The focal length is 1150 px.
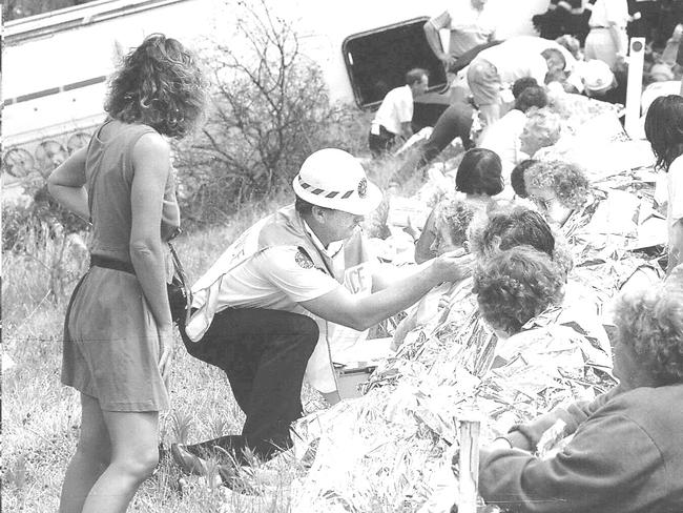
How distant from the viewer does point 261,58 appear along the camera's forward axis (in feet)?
34.0

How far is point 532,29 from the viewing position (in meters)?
11.8

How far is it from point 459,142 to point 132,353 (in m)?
6.77

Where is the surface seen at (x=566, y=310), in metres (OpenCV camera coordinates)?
(0.69, 0.17, 3.51)

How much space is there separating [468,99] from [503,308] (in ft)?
20.5

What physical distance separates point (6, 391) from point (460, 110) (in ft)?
15.4

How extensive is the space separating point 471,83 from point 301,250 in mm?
5005

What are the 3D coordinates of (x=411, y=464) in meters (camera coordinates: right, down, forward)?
(0.20, 0.60, 3.32)

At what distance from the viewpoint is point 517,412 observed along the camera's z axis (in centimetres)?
328

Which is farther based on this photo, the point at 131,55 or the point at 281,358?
the point at 281,358

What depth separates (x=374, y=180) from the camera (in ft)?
30.7

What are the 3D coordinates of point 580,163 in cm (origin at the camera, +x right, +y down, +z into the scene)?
(121, -47, 580)

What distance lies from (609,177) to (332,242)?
81.6 inches

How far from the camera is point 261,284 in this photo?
4.18 metres

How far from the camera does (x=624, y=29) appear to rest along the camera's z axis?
33.9 ft

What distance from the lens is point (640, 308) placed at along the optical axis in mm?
2508

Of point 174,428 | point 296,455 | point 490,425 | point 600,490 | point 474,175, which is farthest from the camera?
point 474,175

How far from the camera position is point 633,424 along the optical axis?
2402 millimetres

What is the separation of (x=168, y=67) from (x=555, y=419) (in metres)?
1.46

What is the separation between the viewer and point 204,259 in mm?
8602

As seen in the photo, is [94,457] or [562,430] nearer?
[562,430]

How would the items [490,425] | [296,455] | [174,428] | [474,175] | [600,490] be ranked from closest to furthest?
[600,490]
[490,425]
[296,455]
[174,428]
[474,175]

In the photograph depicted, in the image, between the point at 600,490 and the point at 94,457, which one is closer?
the point at 600,490
